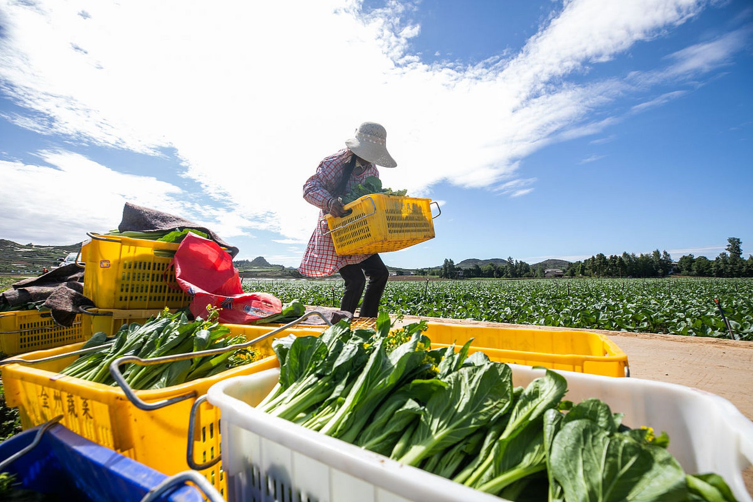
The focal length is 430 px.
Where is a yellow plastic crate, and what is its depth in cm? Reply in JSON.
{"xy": [537, 348], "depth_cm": 128.3}
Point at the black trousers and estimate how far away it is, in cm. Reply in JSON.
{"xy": [359, 284], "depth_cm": 222.9}
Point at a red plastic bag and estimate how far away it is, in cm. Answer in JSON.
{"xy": [217, 283], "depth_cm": 171.8}
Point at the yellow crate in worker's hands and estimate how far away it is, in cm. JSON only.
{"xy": [382, 225], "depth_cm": 191.0}
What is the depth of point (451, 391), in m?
0.689
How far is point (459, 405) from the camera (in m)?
0.674
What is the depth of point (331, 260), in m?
2.274
